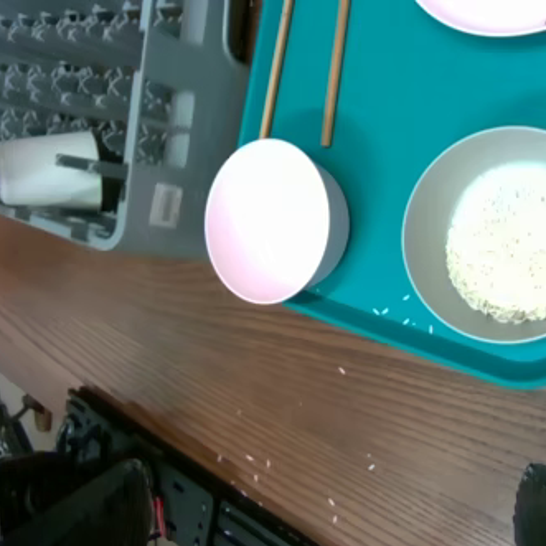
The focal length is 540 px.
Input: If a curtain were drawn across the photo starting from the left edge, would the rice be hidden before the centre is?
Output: no
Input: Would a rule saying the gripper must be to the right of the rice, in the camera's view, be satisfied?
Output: no
